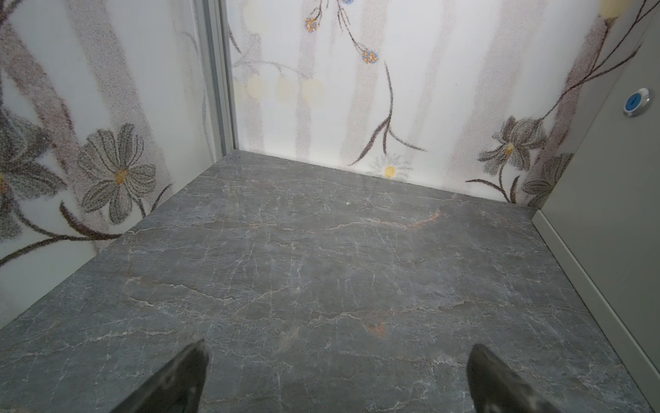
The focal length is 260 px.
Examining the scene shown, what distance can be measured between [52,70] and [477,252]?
0.477 meters

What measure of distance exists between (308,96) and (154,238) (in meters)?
0.310

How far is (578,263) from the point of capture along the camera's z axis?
0.297 meters

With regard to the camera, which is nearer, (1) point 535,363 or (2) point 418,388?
(2) point 418,388

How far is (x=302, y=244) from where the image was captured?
30.5 centimetres

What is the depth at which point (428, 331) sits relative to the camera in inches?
9.20

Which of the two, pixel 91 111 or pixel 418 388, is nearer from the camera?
pixel 418 388

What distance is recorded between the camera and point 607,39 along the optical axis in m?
0.348

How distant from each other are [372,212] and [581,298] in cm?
24.7

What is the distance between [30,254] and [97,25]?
21.9 centimetres

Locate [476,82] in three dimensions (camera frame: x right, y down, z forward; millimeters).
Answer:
(227, -179, 401)

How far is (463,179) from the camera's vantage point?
1.561 ft

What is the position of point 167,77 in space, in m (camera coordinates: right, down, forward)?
(-0.224, -0.166, 0.365)

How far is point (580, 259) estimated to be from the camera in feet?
0.968

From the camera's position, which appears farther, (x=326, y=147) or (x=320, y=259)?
(x=326, y=147)

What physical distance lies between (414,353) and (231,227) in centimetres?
22.9

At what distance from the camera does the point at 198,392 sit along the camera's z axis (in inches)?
3.63

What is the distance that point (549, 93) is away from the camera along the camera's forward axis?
39.0 centimetres

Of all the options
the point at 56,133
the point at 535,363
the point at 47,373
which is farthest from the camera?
the point at 56,133

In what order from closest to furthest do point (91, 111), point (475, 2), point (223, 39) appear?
point (91, 111), point (475, 2), point (223, 39)

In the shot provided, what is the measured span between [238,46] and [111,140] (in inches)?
9.48

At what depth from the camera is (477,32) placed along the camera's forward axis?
1.217ft

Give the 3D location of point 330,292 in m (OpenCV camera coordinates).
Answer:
(0.001, 0.077, 0.256)
